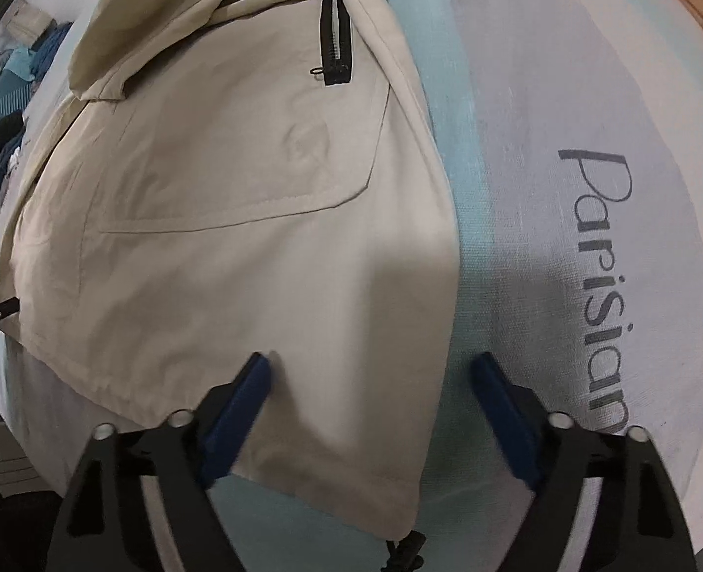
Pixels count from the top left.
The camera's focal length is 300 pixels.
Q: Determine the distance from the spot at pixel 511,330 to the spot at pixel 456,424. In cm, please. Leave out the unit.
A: 4.2
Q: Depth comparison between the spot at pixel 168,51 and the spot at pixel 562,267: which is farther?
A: spot at pixel 168,51
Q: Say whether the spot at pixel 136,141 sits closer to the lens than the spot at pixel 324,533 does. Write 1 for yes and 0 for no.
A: 0
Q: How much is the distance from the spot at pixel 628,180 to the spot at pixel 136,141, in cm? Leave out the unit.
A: 29.1
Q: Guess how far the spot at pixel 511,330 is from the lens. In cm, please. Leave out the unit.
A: 10.6
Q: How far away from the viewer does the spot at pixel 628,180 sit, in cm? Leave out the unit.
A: 9.7
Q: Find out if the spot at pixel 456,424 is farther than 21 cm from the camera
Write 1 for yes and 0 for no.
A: 0
